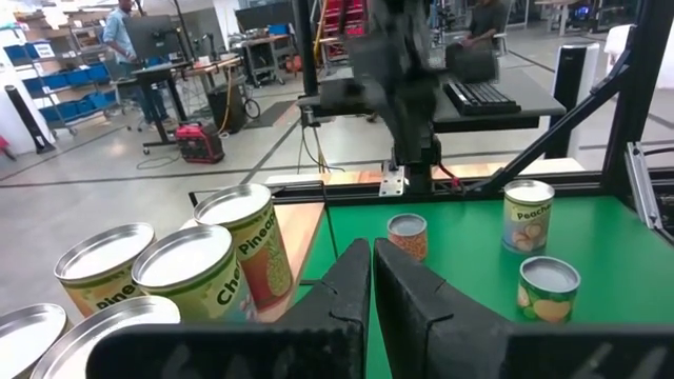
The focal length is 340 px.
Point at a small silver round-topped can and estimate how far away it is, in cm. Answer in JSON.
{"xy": [530, 194], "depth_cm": 50.9}
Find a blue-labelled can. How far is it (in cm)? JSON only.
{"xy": [185, 270], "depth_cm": 22.2}
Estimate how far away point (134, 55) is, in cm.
364.8
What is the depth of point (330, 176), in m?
0.893
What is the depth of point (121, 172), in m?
3.681
